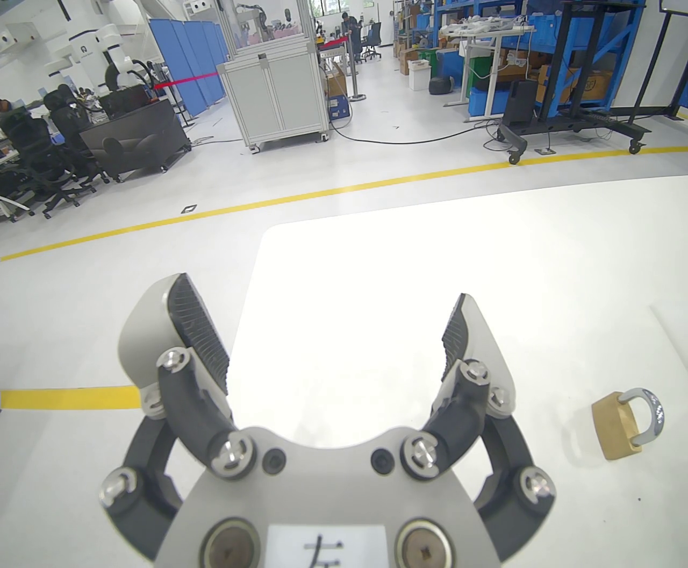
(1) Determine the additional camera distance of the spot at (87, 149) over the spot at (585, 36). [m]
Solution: Approximately 1.45 m.
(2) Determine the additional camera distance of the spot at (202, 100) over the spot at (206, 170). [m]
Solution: Approximately 2.95 m.
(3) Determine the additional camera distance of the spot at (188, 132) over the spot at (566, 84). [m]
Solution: Approximately 2.57 m.
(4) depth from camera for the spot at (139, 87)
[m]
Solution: Approximately 2.87 m.
